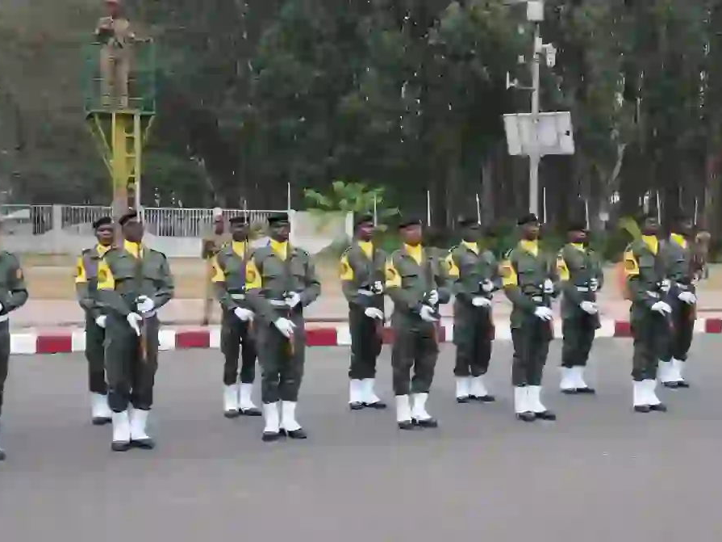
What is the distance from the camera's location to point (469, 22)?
32.9 m

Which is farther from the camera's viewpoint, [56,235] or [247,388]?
[56,235]

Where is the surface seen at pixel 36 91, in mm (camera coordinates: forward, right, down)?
(38769, -10961, -6053)

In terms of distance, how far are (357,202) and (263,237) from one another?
2458 cm

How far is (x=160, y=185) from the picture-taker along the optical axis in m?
39.6

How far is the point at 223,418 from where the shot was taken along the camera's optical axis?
406 inches

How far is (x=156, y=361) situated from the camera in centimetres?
898

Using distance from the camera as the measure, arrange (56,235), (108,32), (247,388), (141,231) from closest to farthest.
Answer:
(141,231)
(247,388)
(108,32)
(56,235)

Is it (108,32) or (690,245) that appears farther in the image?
(108,32)

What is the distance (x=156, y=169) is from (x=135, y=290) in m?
30.9

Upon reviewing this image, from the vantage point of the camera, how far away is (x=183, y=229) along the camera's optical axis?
111ft

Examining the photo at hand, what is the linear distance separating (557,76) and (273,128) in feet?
29.9

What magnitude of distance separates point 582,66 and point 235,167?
13.7 metres

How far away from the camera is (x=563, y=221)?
40062mm

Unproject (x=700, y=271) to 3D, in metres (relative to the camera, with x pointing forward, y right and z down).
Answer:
(16.38, 4.86, 0.00)

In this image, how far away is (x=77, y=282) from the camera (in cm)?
988

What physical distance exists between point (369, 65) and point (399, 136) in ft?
7.95

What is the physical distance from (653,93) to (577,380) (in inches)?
1055

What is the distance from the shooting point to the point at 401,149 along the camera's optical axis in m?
35.8

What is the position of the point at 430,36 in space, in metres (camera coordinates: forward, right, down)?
(34.18, 2.07, -6.98)

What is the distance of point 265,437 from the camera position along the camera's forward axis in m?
9.21

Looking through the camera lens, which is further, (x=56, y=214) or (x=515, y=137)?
(x=56, y=214)

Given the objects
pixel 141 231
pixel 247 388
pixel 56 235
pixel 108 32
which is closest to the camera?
pixel 141 231
